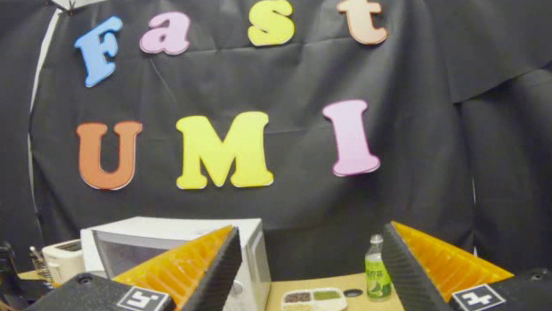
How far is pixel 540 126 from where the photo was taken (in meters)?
0.50

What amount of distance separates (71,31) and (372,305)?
5.688 feet

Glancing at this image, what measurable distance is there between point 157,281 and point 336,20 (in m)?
1.20

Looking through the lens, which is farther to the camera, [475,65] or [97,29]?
[97,29]

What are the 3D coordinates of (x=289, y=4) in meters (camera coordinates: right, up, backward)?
(0.048, 0.720, -1.051)

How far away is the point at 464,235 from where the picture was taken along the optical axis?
0.86 metres

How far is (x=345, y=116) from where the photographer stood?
99.7 cm

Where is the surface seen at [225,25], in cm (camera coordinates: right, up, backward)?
(-22.3, 60.6, -106.2)

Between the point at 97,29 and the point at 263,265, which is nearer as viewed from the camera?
the point at 263,265

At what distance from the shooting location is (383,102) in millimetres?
971

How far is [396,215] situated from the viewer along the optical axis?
3.103ft

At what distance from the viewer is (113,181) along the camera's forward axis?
0.98 m

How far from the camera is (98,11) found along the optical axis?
3.406 ft

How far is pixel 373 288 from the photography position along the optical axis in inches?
23.88

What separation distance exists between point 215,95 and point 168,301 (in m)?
1.03

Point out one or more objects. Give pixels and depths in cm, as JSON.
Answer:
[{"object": "green bottle", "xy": [377, 270], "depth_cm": 60.2}, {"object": "white microwave oven", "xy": [247, 280], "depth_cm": 55.5}, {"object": "divided dish", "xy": [313, 301], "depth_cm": 65.8}]

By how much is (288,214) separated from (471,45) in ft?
3.05

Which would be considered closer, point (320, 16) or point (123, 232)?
point (123, 232)
